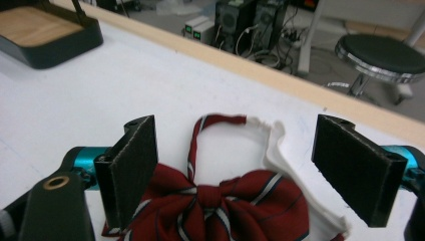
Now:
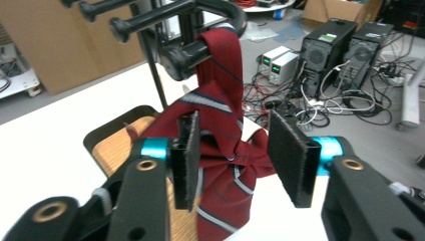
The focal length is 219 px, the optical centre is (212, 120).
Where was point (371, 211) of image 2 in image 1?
on the gripper
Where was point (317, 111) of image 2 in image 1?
hidden
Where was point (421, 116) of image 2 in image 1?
[310, 68]
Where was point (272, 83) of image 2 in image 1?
hidden
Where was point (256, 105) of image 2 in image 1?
hidden
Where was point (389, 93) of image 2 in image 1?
[291, 54]
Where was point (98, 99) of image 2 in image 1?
out of view
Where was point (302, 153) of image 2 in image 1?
on the gripper
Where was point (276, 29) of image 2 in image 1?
[200, 5]
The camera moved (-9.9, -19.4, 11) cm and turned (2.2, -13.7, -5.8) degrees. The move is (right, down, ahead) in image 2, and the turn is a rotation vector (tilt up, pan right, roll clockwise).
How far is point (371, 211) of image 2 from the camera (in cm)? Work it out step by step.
Same point in image 1: it moves with the camera, so can't triangulate
Depth by eye ≈ 5.0 cm
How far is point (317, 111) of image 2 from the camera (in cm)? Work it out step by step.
Same point in image 1: hidden, so can't triangulate
Depth by eye ≈ 129.2 cm
